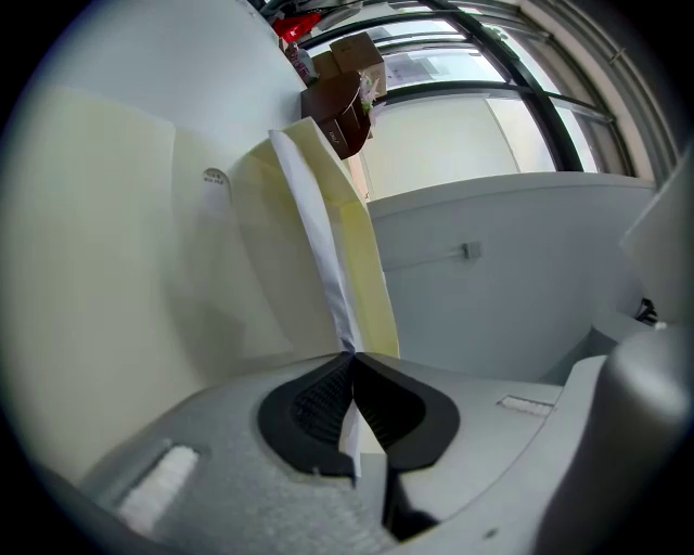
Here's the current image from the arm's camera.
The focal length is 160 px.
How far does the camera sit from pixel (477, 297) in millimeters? approximately 754 millimetres
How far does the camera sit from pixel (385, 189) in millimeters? approximately 1099 millimetres
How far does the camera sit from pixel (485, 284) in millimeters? approximately 733 millimetres
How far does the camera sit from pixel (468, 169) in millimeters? approximately 903 millimetres
